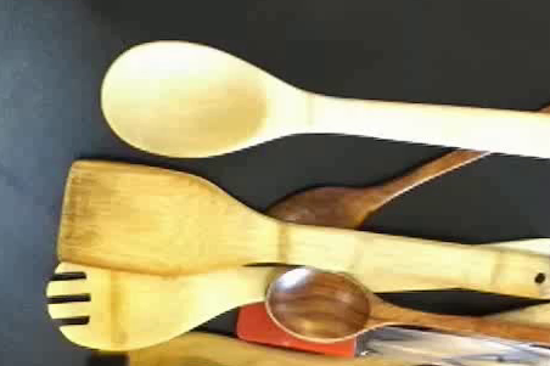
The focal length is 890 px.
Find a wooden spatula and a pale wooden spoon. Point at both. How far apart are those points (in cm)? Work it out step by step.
Wooden spatula: at (135, 219), depth ≈ 49.7 cm
Pale wooden spoon: at (190, 100), depth ≈ 48.8 cm
Gap across the image ≈ 7.1 cm
Depth gap = 49.7 - 48.8 = 0.9 cm
Total distance = √(gap across the image² + depth gap²) = √(7.1² + 0.9²) = 7.2 cm
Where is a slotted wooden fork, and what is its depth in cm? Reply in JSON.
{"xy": [123, 313], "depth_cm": 50.9}
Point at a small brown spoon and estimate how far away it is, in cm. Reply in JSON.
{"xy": [318, 305], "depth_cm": 50.9}
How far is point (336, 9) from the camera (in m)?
0.487
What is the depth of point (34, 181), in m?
0.487
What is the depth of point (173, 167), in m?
0.498
